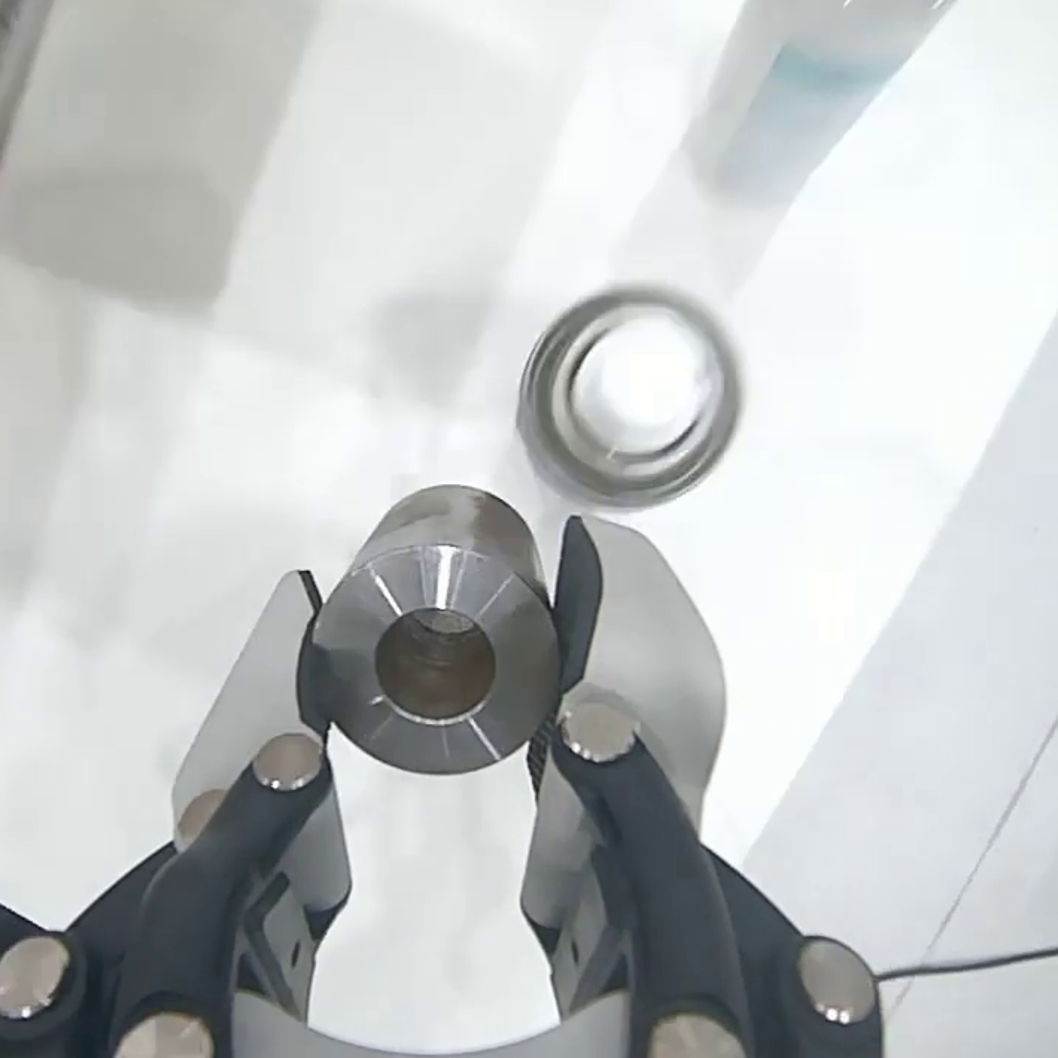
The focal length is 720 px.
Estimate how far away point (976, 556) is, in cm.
76.0
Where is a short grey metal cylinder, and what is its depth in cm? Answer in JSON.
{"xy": [435, 654], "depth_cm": 10.4}
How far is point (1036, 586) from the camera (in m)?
0.755
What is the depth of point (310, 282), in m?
0.236
